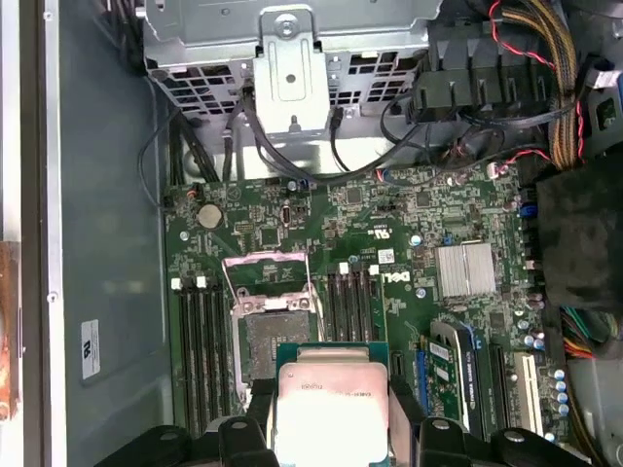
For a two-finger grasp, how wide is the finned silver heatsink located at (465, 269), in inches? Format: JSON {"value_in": 1.8}
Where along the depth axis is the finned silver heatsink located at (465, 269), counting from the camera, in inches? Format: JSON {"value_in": 12.4}
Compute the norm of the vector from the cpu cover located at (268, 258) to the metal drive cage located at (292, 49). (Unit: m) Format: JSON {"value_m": 0.161}
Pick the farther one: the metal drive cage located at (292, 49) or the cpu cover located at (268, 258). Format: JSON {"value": "cpu cover"}
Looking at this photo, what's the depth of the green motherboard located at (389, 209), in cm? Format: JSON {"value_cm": 32.5}
